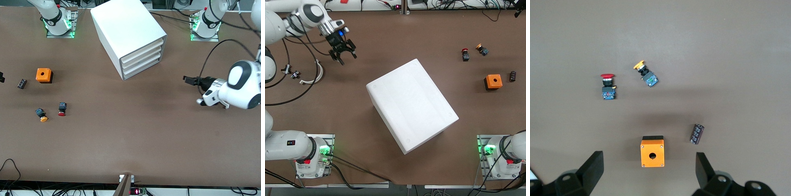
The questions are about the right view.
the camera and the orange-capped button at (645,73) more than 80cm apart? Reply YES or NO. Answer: NO
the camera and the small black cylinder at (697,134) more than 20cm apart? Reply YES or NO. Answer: YES
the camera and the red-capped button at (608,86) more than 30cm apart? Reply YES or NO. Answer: YES
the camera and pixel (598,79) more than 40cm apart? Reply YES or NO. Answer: YES
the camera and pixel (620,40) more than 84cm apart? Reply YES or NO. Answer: NO
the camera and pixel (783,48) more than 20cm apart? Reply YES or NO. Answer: YES
